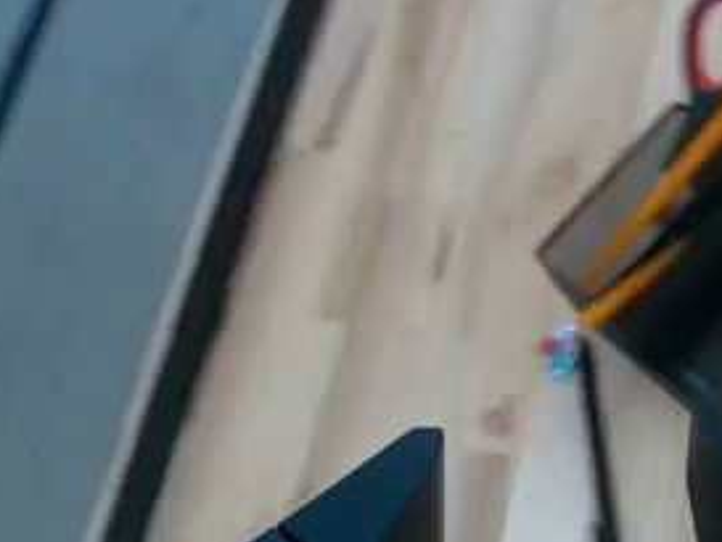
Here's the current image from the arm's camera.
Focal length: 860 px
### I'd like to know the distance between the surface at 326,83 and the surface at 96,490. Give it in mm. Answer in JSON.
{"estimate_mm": 1222}

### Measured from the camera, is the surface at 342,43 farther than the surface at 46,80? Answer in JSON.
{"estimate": false}

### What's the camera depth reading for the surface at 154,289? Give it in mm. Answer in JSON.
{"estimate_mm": 1727}

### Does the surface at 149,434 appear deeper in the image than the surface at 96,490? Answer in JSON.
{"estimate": false}

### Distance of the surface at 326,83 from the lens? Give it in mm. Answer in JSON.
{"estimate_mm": 621}

